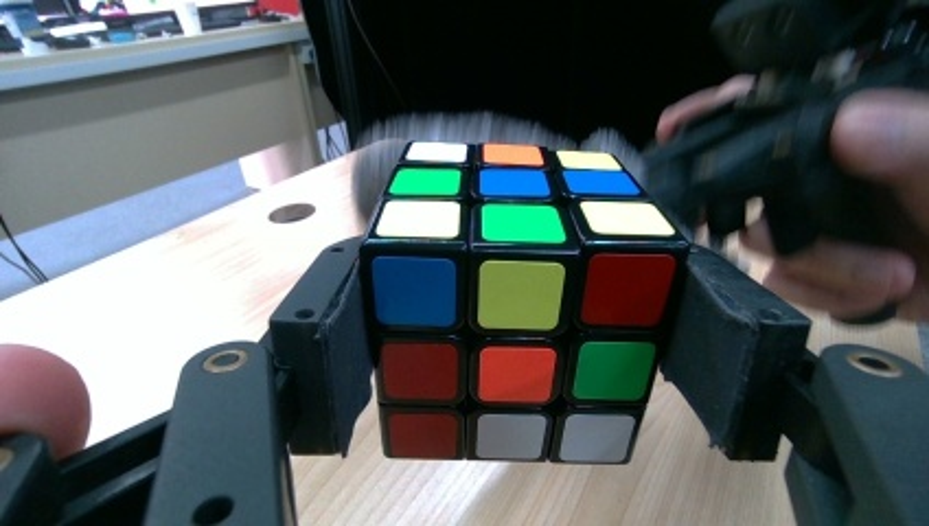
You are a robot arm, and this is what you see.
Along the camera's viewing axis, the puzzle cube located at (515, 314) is 9.2 cm out.
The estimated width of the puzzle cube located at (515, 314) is 6.0 cm.
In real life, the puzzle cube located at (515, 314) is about 8.8 cm long.
